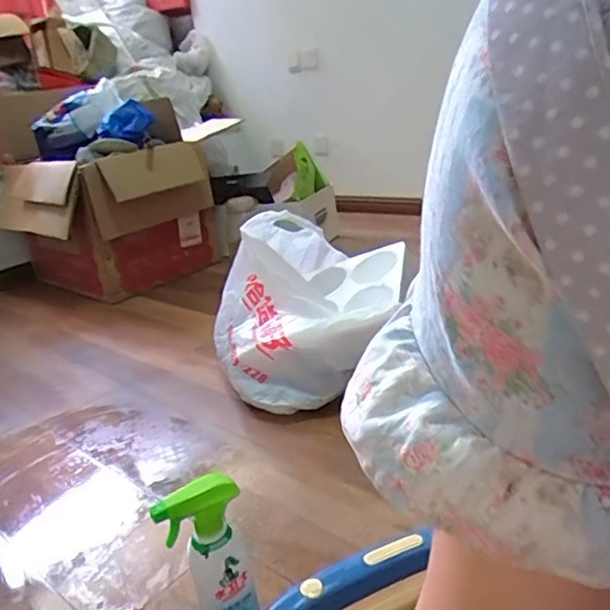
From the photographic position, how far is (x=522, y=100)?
0.472 ft

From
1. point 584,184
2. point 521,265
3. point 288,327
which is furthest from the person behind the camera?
point 288,327

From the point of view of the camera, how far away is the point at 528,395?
172mm

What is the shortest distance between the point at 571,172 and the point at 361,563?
588mm

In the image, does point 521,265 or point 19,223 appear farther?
point 19,223

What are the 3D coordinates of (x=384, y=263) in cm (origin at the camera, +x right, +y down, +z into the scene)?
(16.4, -8.6, 117.4)

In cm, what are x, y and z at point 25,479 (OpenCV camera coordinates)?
(-51.9, 32.4, 105.6)

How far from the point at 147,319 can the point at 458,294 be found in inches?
66.47

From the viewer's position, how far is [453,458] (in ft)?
0.58

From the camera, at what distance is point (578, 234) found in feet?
0.45

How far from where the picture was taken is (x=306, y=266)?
4.471 ft

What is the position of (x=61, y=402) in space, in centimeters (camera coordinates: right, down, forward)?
(-56.6, 22.6, 132.0)

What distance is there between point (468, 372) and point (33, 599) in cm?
83.2

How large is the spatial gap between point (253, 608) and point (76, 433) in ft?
2.24

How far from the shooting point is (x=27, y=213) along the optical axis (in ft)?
6.03

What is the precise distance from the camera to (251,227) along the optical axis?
1205mm

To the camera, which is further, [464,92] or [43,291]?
[43,291]

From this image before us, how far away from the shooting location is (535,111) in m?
0.14

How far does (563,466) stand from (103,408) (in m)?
1.23

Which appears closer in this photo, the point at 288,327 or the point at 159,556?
the point at 159,556

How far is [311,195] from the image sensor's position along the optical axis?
2.21m

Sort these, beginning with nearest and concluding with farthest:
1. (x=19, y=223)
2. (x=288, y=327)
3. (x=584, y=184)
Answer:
(x=584, y=184), (x=288, y=327), (x=19, y=223)

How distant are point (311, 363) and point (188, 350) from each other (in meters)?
0.55
